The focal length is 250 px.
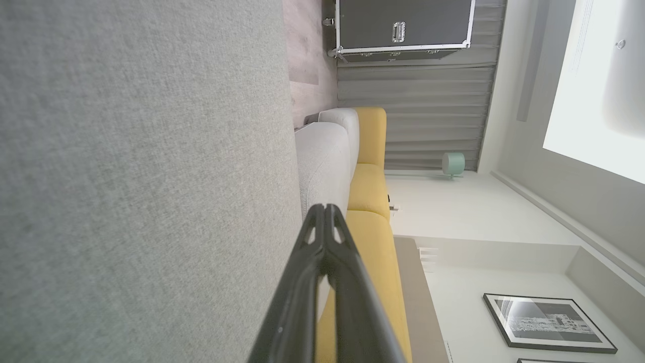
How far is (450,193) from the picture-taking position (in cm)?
282.8

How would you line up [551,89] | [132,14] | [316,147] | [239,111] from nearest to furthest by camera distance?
[132,14]
[239,111]
[316,147]
[551,89]

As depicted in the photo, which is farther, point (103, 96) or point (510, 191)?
point (510, 191)

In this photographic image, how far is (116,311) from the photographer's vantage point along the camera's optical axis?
0.362 ft

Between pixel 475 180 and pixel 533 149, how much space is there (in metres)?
0.713

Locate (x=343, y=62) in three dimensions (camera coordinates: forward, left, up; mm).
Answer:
(3263, -283, 1728)

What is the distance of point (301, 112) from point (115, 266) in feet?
5.611

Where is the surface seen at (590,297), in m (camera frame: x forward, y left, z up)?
(1.678, -1.956, -0.771)

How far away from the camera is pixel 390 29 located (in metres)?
2.135

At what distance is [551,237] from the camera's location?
6.249 feet

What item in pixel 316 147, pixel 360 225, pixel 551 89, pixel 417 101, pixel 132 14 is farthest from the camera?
pixel 417 101

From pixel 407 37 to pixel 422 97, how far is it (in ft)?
4.339

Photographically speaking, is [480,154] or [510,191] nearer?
[510,191]

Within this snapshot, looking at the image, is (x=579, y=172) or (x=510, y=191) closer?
(x=579, y=172)

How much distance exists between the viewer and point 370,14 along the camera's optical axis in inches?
83.43

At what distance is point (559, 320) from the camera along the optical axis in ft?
4.918

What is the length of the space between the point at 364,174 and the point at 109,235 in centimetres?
242.2

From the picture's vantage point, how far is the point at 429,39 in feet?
6.901

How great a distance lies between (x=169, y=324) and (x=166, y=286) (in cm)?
2.4

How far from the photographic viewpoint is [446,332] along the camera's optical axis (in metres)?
1.483

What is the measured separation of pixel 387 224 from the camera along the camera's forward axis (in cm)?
168.2

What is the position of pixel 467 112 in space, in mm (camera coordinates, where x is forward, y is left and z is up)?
(3297, -1969, 1081)

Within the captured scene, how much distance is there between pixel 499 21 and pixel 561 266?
2834mm
